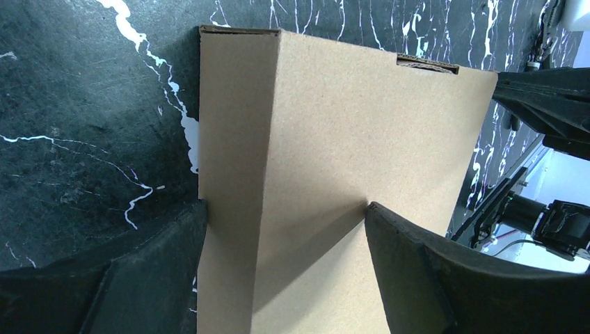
Find the depth of the point at (438, 31). Measure in metres. Just the number. -> 0.247
Which one is closer up, the point at (296, 253) or the point at (384, 33)? -> point at (296, 253)
Determine whether the point at (387, 17) or the point at (540, 130) is closer to the camera. -> point at (387, 17)
how far the point at (421, 24) from the point at (384, 33)
Measure in metres. Just the number. -> 0.045
is the point at (421, 24) more distant from the lens than the point at (431, 92)
Return a boolean. -> True
